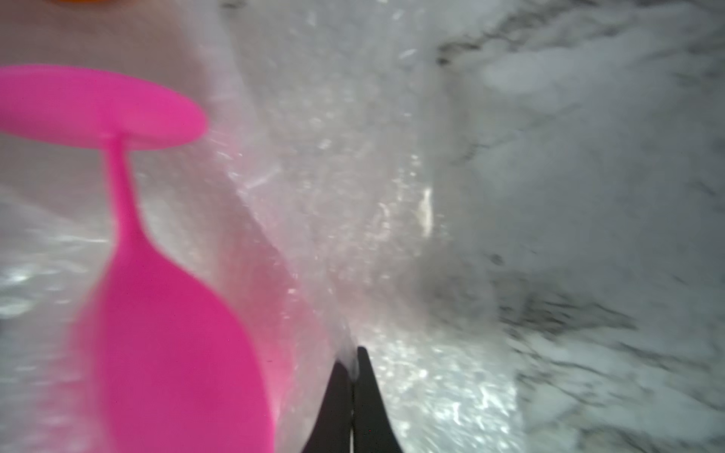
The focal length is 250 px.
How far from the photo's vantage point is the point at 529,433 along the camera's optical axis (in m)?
0.118

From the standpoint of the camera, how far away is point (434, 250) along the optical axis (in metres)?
0.121

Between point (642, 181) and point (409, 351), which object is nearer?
point (642, 181)

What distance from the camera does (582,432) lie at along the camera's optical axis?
0.112 metres

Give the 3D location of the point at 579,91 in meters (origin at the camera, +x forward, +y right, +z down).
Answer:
(0.099, 0.089, -0.047)

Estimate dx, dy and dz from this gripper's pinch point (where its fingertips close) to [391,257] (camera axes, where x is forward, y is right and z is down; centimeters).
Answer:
(3.2, 1.9, -3.3)

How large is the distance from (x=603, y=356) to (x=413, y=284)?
81 millimetres

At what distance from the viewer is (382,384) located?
137mm

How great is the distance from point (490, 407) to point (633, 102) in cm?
13.4

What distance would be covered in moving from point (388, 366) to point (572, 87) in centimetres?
14.3

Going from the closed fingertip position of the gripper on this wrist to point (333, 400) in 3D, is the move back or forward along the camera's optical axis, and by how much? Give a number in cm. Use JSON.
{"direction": "back", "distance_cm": 2.7}

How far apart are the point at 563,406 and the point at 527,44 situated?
0.477 feet

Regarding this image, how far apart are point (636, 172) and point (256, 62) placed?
176 millimetres

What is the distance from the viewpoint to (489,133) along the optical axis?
0.109 meters

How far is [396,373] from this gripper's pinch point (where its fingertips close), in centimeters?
5.2

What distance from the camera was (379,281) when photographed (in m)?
0.131

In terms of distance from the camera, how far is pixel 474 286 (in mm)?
118

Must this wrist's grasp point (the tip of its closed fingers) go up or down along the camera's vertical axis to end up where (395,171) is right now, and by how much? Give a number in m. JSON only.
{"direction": "up", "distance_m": 0.072}

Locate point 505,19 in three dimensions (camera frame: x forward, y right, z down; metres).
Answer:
(0.103, 0.062, -0.076)

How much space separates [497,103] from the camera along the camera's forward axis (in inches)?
4.21

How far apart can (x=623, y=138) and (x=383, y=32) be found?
105mm

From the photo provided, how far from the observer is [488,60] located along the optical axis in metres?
0.106

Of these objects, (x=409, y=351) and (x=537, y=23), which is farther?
(x=409, y=351)

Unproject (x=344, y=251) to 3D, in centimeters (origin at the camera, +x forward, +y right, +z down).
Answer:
(13.4, -0.4, 1.6)
